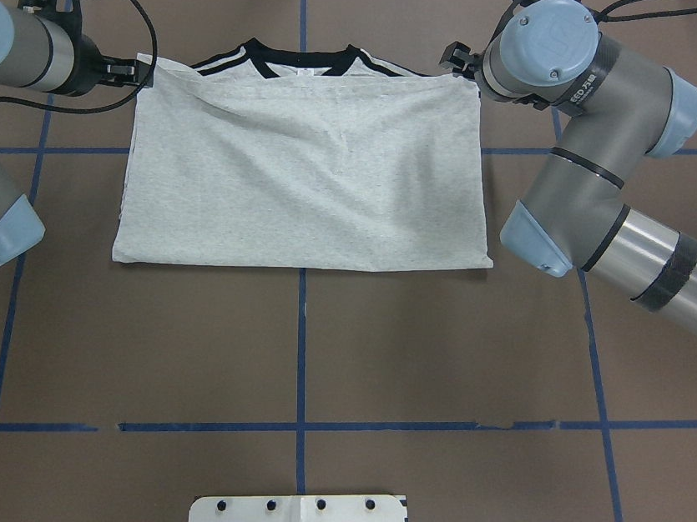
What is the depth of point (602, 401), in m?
0.772
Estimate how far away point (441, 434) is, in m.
0.756
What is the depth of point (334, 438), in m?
0.756
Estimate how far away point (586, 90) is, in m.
0.538
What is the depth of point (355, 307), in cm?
81.4
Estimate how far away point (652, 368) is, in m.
0.791
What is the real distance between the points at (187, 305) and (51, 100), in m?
0.411
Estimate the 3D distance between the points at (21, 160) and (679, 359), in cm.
98.9
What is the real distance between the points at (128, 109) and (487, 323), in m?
0.634
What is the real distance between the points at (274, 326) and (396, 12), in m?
0.568
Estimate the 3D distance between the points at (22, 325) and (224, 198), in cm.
32.4
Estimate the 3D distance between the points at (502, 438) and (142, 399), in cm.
47.2
